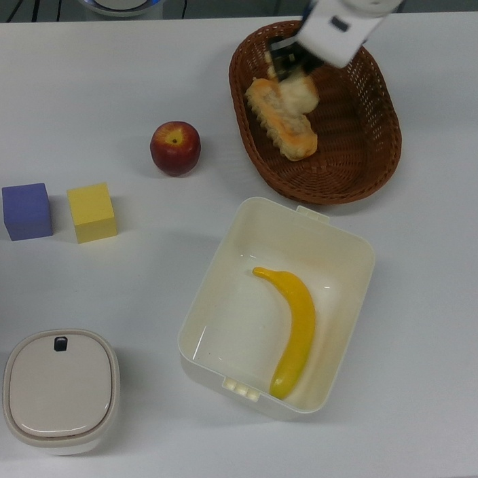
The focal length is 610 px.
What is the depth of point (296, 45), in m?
0.756
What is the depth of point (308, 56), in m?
0.772
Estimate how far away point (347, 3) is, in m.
0.638
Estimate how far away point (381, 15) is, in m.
0.647
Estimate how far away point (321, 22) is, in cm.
64.9
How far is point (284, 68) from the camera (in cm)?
82.3
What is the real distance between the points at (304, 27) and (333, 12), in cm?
3.4
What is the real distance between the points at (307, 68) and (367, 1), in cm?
22.9
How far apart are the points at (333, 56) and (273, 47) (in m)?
0.126
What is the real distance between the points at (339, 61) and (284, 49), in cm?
12.9
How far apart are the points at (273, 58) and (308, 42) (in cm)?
11.5
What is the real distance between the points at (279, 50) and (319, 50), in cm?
11.5
